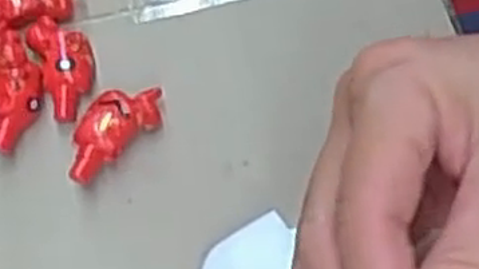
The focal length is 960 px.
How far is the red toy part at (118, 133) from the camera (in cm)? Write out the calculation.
Edge pixels: (69, 168), (162, 93)
Actual span ≈ 3.9 cm
Span in pixels = √((162 - 69)² + (168 - 93)²) = 119 px
Depth = focal length · actual span / span in pixels = 960 · 3.9 / 119 = 31.5 cm
